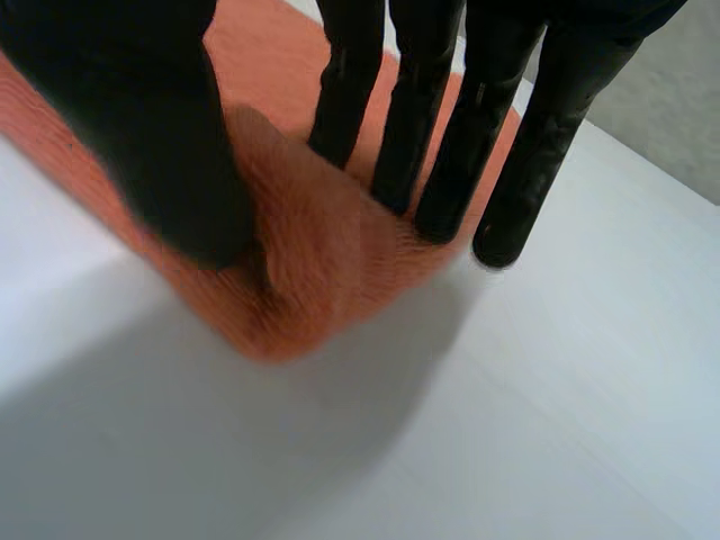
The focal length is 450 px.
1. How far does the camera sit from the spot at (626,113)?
55.7 centimetres
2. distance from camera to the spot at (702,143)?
52.8 centimetres
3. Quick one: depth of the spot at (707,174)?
53.8 centimetres
